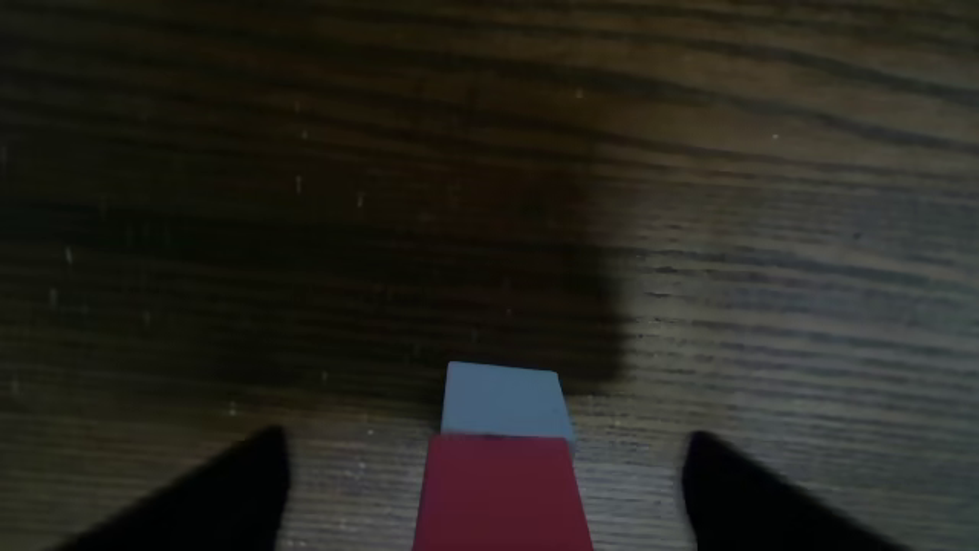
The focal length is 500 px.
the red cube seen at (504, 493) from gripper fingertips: 2 centimetres
